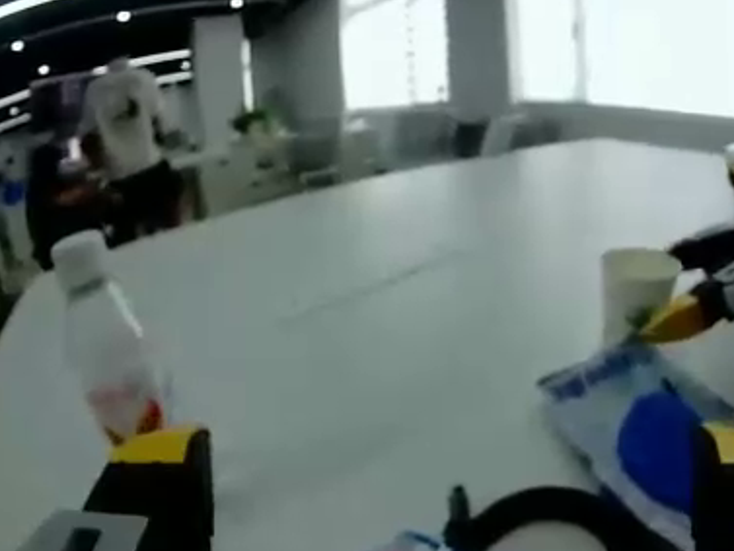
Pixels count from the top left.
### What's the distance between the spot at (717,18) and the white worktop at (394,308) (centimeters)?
233.5 centimeters.

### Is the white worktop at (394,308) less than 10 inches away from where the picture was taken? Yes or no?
No.

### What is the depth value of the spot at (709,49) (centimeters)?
135.3 centimeters.

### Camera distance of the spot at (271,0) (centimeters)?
449.0 centimeters.

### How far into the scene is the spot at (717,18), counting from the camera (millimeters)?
1235 millimeters.

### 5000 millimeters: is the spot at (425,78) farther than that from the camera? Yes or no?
No.

